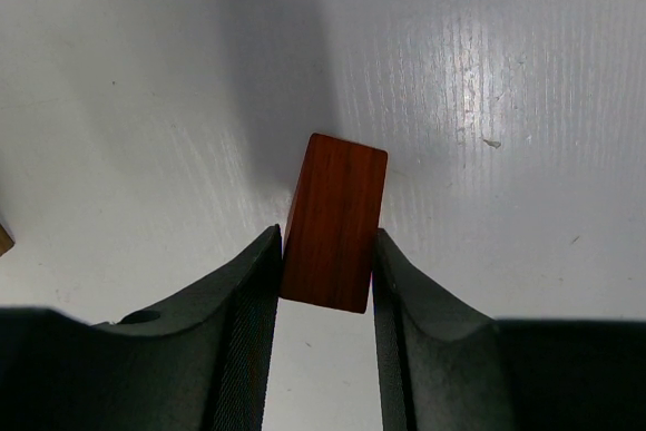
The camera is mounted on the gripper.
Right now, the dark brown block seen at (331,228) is 3 millimetres from the gripper tips.
